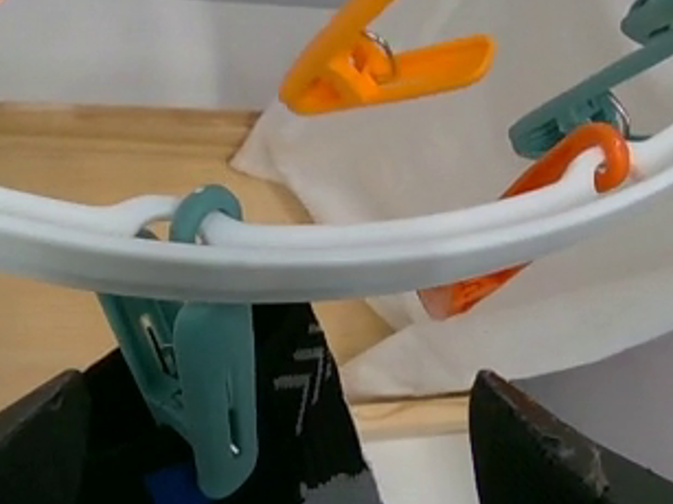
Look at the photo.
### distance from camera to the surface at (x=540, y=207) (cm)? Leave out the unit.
13.3

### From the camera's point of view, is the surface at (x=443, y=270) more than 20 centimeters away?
No.

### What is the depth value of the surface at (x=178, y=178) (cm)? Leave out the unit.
63.4

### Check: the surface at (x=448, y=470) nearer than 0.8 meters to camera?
Yes.

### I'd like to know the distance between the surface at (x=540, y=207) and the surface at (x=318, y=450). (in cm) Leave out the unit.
8.5

